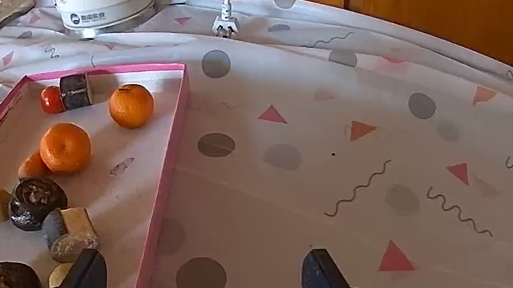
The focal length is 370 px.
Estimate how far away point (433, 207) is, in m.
0.250
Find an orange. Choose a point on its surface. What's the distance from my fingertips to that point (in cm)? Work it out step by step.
Where the fingertips would meet: at (206, 255), depth: about 12.9 cm
Orange: at (130, 102), depth: about 30.8 cm
Ahead = object depth - fingertip depth = 30.8 - 12.9 = 17.9 cm
Right of the fingertips: about -6.4 cm
Down from the fingertips: about -8.2 cm
Distance = sqrt(ahead^2 + right^2 + down^2) = sqrt(17.9^2 + (-6.4)^2 + (-8.2)^2) = 20.7 cm
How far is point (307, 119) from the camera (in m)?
0.330
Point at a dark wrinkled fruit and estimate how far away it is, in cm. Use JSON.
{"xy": [8, 286], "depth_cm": 18.6}
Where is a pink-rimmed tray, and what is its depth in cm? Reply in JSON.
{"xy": [123, 187], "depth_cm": 27.5}
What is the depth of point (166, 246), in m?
0.239
